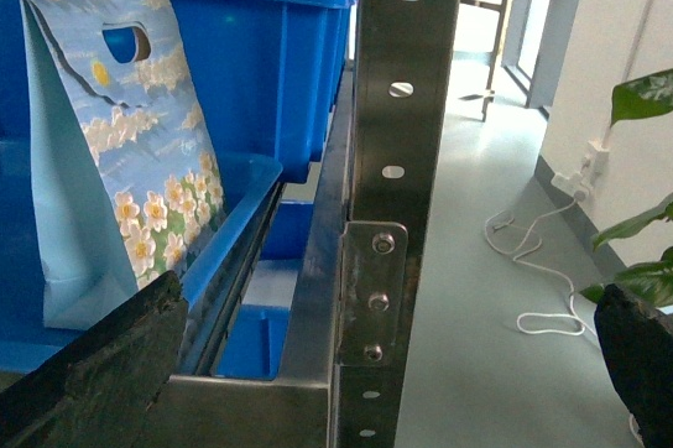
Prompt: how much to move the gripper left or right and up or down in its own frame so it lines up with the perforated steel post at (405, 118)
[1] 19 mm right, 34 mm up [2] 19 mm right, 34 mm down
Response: [2]

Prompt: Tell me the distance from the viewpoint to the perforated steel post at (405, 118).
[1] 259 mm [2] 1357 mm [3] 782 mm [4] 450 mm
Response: [1]

